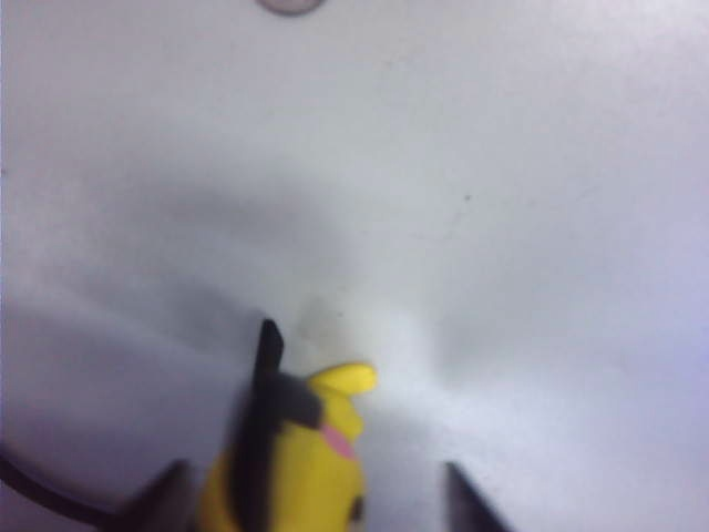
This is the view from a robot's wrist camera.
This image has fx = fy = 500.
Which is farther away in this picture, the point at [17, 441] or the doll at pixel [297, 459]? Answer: Of the pair the point at [17, 441] and the doll at pixel [297, 459], the one farther out is the point at [17, 441].
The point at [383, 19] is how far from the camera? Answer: Looking through the camera, the point at [383, 19] is about 9.5 cm away.
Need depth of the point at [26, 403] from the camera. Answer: From where the picture was taken, the point at [26, 403] is about 13.4 cm away.
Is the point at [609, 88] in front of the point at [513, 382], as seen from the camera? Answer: Yep.
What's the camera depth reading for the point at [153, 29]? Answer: Looking through the camera, the point at [153, 29] is about 10.1 cm away.
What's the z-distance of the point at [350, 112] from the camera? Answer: In camera coordinates, the point at [350, 112] has a depth of 10.1 cm.
